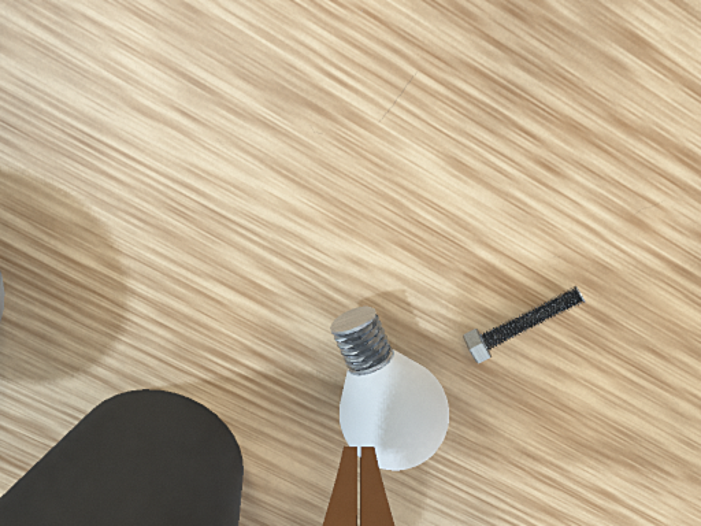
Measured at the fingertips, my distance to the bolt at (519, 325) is 6.9 centimeters.
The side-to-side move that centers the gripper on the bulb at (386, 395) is 0.7 centimeters to the right.
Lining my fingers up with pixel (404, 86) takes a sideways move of 1.2 centimeters to the right.
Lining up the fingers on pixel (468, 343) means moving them 3.2 centimeters to the right and 0.8 centimeters up.
